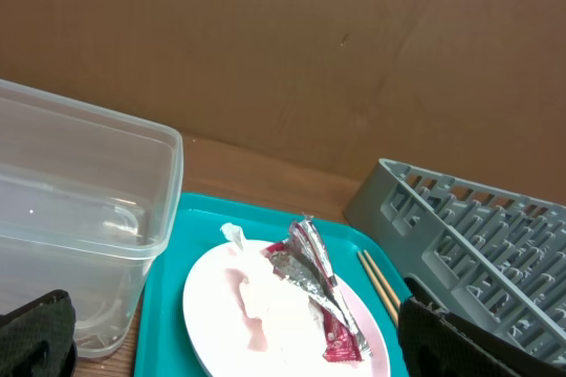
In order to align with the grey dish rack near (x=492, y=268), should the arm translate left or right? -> right
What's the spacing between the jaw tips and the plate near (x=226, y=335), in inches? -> 7.8 inches.
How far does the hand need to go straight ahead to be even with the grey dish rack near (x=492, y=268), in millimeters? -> It's 190 millimeters.
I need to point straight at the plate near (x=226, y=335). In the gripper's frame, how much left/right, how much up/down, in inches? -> It's 0.3 inches left and 6.1 inches down in the gripper's frame.
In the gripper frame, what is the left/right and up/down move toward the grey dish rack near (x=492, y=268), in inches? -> It's 9.7 inches right and 5.5 inches down.
